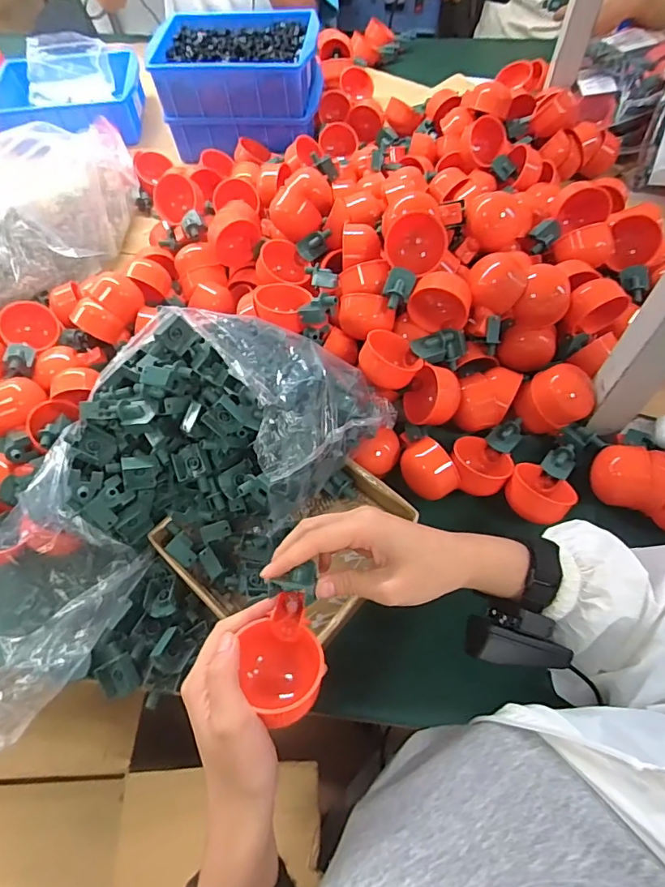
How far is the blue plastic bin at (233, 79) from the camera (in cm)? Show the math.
Edge pixels: (145, 68), (318, 62)
Actual span ≈ 27.5 cm
Span in the image = sqrt((318 - 145)^2 + (68 - 62)^2) = 173 px
Focal length ≈ 490 px
Depth = focal length * actual span / span in the image = 490 * 27.5 / 173 = 77.9 cm
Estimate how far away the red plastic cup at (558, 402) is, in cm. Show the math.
Edge pixels: (516, 416), (591, 380)
Actual span ≈ 8.9 cm
Span in the image = sqrt((591 - 516)^2 + (416 - 380)^2) = 83 px
Depth = focal length * actual span / span in the image = 490 * 8.9 / 83 = 52.5 cm
